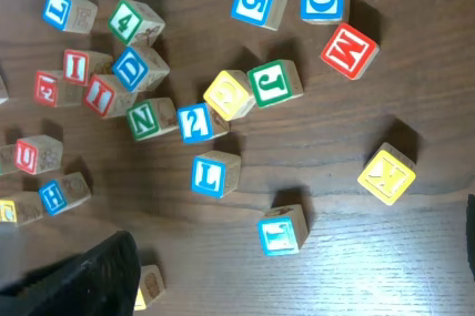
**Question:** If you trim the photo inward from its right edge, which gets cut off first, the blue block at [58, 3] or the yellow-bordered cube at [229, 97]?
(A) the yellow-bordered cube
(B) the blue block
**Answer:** A

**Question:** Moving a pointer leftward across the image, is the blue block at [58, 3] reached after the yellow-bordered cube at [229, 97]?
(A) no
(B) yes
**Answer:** B

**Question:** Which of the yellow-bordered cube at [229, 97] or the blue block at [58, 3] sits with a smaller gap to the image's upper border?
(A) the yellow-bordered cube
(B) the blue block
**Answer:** B

